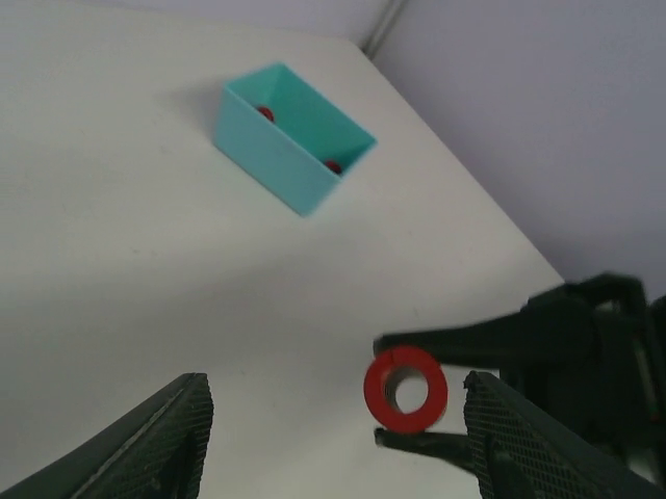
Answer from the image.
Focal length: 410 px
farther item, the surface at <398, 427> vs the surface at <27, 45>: surface at <27, 45>
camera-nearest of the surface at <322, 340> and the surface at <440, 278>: surface at <322, 340>
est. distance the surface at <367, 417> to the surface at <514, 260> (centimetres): 37.6
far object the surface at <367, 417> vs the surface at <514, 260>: surface at <514, 260>
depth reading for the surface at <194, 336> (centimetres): 30.1
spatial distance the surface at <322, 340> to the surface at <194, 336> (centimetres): 10.9
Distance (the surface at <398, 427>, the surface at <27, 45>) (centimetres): 47.0
